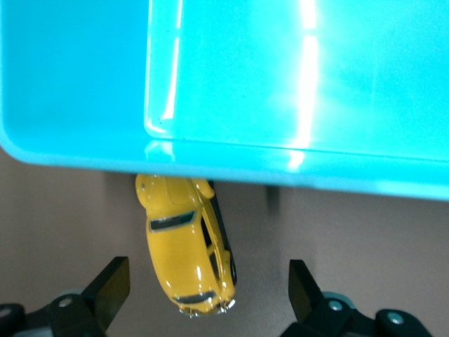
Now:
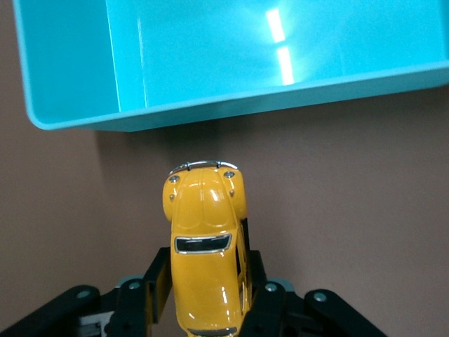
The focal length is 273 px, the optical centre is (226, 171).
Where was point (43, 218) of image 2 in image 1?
[14, 231]
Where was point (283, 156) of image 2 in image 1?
[361, 221]
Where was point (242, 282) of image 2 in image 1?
moved
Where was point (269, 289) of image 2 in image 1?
on the gripper
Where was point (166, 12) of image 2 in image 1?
out of view
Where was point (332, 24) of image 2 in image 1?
out of view
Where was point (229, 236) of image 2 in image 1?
moved
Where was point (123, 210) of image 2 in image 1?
[127, 245]
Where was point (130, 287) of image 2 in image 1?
on the gripper
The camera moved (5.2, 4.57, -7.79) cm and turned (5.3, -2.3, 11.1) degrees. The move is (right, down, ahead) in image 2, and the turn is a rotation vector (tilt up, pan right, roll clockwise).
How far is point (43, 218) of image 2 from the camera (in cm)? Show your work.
In image 1: (14, 231)
Lens distortion: small
With the camera's turn undone = (14, 231) rotated by (-5.3, 2.3, -11.1) degrees = (42, 295)
Shift in y = 295 - 218 = 77 px
Pixels from centre = 295 - 171 = 124 px
Depth = (focal length * move down - pixels from centre * move ahead) / shift = (273 * 4.57 - 124 * (-7.79)) / 77 = (1247.61 - (-965.96)) / 77 = 2213.57 / 77 = 28.7 cm
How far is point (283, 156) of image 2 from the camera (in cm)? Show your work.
In image 1: (361, 221)
Lens distortion: small
With the camera's turn undone = (361, 221) rotated by (-5.3, 2.3, -11.1) degrees = (387, 219)
Shift in x = 387 - 283 = 104 px
Pixels from centre = 387 - 226 = 161 px
Depth = (focal length * move right - pixels from centre * move ahead) / shift = (273 * 5.2 - 161 * (-7.79)) / 104 = (1419.6 - (-1254.19)) / 104 = 2673.79 / 104 = 25.7 cm
